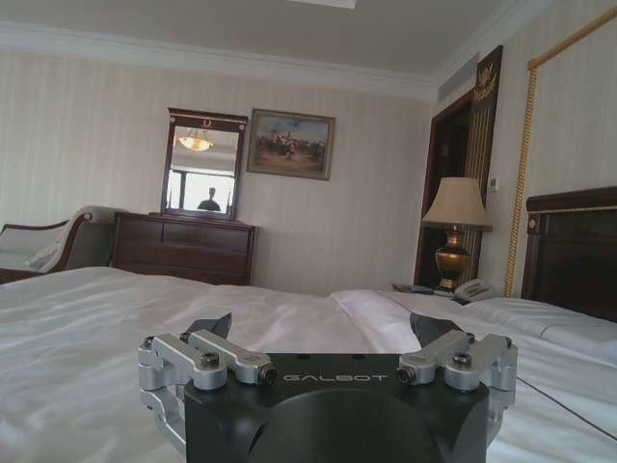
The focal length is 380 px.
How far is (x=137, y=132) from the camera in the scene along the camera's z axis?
11.680ft

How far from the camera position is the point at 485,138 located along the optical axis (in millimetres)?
2581

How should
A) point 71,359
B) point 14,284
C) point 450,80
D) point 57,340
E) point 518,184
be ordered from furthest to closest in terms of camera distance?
1. point 450,80
2. point 518,184
3. point 14,284
4. point 57,340
5. point 71,359

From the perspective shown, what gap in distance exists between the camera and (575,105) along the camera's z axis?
178.3cm

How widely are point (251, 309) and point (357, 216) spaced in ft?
8.52

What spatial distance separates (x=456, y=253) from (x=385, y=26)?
1.81 m

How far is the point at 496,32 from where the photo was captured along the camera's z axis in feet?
8.47

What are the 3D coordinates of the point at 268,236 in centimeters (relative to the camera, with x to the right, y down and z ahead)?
(-34.1, 2.5, 365.7)

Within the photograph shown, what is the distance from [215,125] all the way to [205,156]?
30.5 cm

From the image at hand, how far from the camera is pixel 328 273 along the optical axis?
369.1 centimetres

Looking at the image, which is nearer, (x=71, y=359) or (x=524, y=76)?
(x=71, y=359)

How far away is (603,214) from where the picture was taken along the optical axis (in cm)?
151.9

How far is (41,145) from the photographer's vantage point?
3517mm

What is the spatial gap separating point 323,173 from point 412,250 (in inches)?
45.56

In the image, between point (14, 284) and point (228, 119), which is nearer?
point (14, 284)

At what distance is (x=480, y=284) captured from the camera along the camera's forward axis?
211.5 centimetres

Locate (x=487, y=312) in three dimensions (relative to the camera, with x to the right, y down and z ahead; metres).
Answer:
(0.732, 0.311, 1.496)

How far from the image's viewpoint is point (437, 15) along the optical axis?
2.66 metres

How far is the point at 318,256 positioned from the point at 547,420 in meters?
3.17

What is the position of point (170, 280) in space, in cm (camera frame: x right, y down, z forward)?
(-54.9, 18.9, 154.9)

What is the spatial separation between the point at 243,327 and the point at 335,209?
9.055 feet

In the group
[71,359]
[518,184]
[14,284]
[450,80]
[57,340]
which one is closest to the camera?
[71,359]

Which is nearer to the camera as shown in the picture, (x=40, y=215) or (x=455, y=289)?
(x=455, y=289)
